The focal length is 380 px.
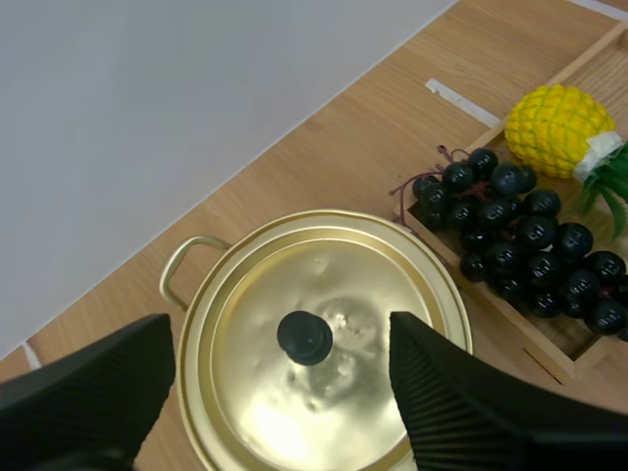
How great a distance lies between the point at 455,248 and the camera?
0.288 m

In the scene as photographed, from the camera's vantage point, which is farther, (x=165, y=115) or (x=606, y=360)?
(x=165, y=115)

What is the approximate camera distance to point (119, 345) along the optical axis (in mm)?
89

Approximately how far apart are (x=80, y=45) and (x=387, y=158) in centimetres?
24.0

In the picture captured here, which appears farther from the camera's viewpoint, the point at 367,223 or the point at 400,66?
the point at 400,66

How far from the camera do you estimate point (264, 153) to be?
15.02 inches

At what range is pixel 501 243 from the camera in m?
0.230

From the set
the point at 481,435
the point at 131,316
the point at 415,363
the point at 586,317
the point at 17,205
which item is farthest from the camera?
the point at 131,316

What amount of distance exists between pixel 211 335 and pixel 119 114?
0.167 m

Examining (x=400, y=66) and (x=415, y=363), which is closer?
(x=415, y=363)

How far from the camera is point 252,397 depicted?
0.703 ft

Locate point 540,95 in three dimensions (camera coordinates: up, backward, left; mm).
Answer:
(96, -262, -152)

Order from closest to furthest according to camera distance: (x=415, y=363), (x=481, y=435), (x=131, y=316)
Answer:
1. (x=481, y=435)
2. (x=415, y=363)
3. (x=131, y=316)

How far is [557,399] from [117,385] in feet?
0.294

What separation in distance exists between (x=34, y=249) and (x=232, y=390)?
204mm

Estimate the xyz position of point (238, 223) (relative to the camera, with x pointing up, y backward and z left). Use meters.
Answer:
(0.010, -0.353, 0.076)

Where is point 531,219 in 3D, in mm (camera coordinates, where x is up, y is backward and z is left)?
(9, -227, -126)

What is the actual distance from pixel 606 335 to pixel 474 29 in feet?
1.042

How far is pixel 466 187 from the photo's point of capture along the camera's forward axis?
26.2 cm

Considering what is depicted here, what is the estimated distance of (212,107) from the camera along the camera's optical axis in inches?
12.18

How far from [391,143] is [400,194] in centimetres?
5.6

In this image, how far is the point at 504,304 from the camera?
0.248 m

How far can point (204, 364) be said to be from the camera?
0.233 m
